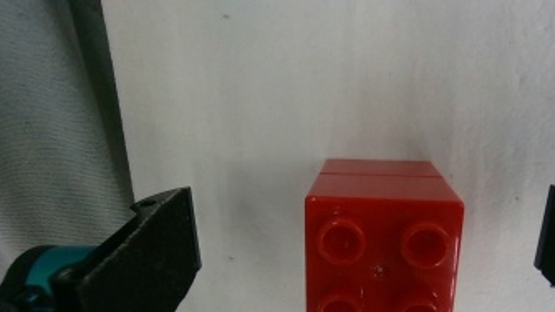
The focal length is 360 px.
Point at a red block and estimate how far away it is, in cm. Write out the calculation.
Pixel: (383, 249)
Edges: (305, 245), (457, 251)
Apparent size = sqrt((457 - 305)^2 + (251 - 245)^2) = 152 px
Physical size ≈ 3.0 cm
Distance = focal length * physical size / apparent size = 360 * 3.0 / 152 = 7.1 cm
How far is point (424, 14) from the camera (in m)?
0.10
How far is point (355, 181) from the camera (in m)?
0.08
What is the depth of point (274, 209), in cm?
11.3
